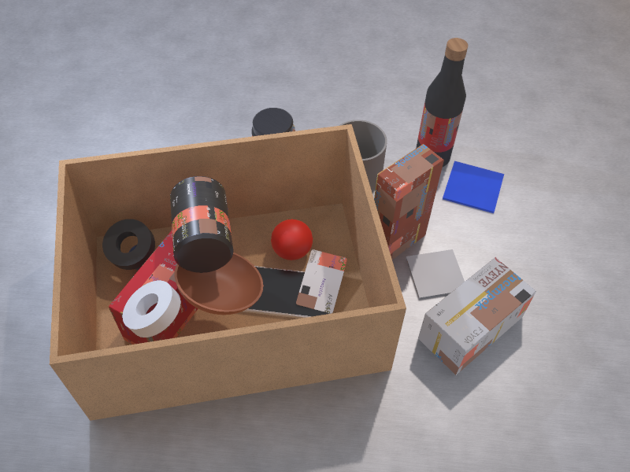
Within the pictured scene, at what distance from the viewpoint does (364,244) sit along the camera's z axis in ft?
3.09

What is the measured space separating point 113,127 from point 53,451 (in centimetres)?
56.6

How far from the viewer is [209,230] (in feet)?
2.71

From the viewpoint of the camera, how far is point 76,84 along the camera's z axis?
1241 millimetres

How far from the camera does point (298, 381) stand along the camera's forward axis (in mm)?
895

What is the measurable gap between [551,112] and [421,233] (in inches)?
15.09

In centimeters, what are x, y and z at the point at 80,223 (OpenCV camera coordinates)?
(-32.6, -1.7, 94.5)

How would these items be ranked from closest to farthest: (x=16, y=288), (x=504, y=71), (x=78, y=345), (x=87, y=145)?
(x=78, y=345)
(x=16, y=288)
(x=87, y=145)
(x=504, y=71)

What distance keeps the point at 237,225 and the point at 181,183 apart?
0.612 ft

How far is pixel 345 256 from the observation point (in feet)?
3.36

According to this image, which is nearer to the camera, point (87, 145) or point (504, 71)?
point (87, 145)

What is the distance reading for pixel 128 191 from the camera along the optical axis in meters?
0.97

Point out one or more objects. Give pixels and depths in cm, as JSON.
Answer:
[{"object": "bowl", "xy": [222, 287], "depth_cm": 89.5}]

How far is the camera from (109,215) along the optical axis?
1004mm

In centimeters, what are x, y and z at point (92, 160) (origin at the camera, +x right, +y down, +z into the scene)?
(-29.8, -10.2, 90.9)

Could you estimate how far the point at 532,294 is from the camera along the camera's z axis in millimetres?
908

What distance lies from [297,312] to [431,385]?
20.9cm
